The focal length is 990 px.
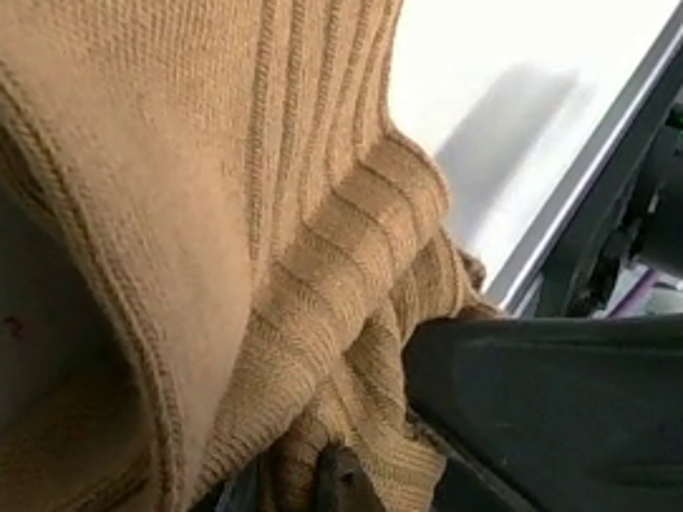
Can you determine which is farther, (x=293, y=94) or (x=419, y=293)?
(x=419, y=293)

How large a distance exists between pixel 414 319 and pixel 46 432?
0.070 metres

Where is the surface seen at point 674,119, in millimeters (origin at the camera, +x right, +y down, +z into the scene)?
(131, -53, 396)

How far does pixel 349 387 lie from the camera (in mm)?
147

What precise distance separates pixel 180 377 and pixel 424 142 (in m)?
0.102

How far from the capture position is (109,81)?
86 millimetres

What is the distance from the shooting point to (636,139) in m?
0.377

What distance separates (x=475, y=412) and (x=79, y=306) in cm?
6.6

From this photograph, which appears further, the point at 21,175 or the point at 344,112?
the point at 344,112

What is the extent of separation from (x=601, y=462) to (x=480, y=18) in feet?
0.288

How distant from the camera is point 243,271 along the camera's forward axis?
0.371 ft

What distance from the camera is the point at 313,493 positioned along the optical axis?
134 mm

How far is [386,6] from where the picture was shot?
133 mm

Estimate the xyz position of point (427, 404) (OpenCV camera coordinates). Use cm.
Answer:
(1.3, 2.3, 14.9)

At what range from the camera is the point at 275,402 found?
0.393ft

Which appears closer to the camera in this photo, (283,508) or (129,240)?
(129,240)

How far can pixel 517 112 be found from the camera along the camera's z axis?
0.239 m

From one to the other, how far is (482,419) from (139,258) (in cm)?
7.5

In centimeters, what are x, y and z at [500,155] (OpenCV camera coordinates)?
(3.8, -2.4, 23.9)

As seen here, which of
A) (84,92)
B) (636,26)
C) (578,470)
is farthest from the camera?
(636,26)

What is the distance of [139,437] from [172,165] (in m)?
0.029

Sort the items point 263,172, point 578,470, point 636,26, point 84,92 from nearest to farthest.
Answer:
point 84,92
point 263,172
point 578,470
point 636,26

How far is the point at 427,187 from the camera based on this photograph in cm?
14.7
